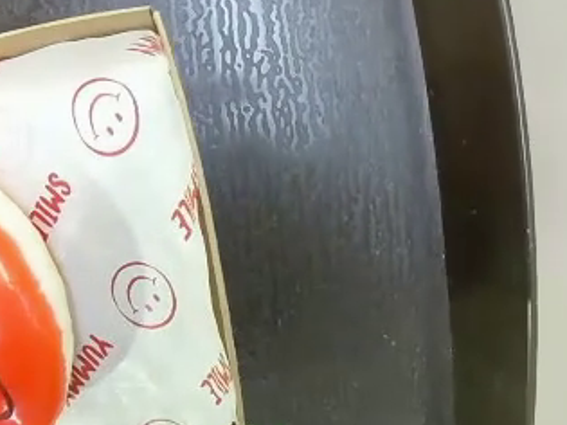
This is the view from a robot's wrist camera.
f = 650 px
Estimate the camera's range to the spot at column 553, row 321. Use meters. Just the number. 0.45
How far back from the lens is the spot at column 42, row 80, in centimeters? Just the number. 16
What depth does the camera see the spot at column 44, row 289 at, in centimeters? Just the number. 14
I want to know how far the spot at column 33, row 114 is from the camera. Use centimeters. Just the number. 16
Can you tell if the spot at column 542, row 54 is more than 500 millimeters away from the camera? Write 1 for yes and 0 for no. 0
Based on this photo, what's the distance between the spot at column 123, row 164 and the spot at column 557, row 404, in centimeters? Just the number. 42
